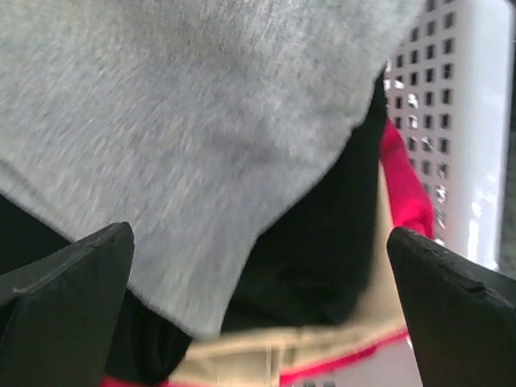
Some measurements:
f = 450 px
<question>Turned upside down by a half turn, would the image show the grey cloth at (154, 63) in its right half?</question>
<answer>Yes.</answer>
<question>Would nudging the camera leftward bring the white lattice basket at (447, 84) closer to the middle of the view?</question>
<answer>No.</answer>
<question>If someone looks at this photo as it is, which side, right or left, should they search for the grey cloth at (154, 63)?</question>
<answer>Left.</answer>
